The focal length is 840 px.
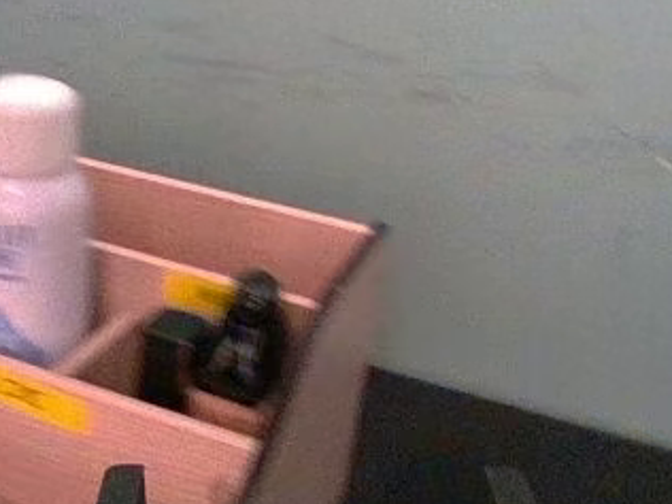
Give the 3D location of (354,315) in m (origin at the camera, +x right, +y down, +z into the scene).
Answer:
(0.006, 0.024, 0.317)

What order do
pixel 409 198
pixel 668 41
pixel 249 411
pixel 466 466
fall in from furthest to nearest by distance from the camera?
pixel 409 198, pixel 466 466, pixel 668 41, pixel 249 411

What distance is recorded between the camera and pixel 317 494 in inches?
13.37

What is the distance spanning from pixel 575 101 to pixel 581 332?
12.8 centimetres

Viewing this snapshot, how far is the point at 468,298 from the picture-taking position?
0.478m

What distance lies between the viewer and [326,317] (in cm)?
27.4

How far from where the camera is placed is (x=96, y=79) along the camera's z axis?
496mm

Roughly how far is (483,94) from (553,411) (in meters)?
0.187

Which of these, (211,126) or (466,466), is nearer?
(466,466)

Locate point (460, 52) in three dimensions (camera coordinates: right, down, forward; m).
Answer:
(0.063, -0.102, 0.427)

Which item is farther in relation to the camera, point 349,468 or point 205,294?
point 349,468

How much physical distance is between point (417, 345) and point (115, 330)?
228 millimetres

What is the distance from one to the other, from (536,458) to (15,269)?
287 mm

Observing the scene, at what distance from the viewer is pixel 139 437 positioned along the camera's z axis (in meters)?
0.267

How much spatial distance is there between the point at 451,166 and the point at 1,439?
0.267 m

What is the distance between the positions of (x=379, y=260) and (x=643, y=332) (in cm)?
18.8

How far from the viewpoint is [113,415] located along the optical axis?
0.268m

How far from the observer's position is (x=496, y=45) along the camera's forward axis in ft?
1.381

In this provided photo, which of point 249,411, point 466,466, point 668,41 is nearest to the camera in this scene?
point 249,411

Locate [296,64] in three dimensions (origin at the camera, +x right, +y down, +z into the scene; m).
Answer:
(-0.022, -0.102, 0.455)

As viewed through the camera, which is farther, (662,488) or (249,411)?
(662,488)

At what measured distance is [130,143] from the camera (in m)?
0.506

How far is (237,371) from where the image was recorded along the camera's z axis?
0.891ft
